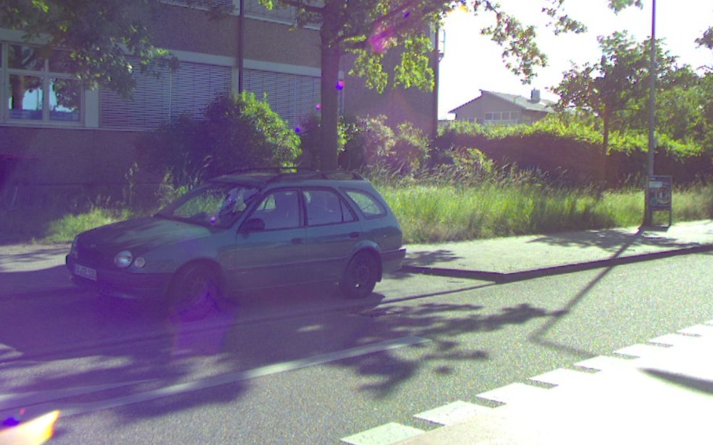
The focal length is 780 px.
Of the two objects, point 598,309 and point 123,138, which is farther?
point 123,138

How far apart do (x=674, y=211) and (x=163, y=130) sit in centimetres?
1371

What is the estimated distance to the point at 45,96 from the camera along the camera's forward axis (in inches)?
789

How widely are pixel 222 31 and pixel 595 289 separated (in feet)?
54.7

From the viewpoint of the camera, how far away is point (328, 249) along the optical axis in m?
8.93

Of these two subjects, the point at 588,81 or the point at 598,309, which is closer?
the point at 598,309

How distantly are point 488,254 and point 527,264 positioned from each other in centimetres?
107

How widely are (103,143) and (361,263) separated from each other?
14070 mm

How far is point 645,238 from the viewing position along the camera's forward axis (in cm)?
1697

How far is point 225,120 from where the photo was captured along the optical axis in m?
17.7

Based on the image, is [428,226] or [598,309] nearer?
[598,309]

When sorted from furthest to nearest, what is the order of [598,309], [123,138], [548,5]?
[123,138] > [548,5] > [598,309]

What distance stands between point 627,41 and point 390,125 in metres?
7.56

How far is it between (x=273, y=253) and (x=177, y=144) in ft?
42.6

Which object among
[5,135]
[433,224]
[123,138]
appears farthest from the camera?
[123,138]

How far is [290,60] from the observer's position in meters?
26.5

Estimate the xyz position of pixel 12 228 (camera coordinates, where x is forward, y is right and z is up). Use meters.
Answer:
(12.30, -5.67, -0.12)

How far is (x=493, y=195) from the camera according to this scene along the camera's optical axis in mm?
17952

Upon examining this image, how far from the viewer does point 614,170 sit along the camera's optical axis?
101 feet

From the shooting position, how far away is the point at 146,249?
24.1 feet

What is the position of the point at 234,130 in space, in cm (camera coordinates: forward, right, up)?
(1756, -279, 202)

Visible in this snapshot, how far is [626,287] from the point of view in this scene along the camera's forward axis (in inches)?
425

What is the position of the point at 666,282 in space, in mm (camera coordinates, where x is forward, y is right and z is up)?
(11426, 4160, -762)
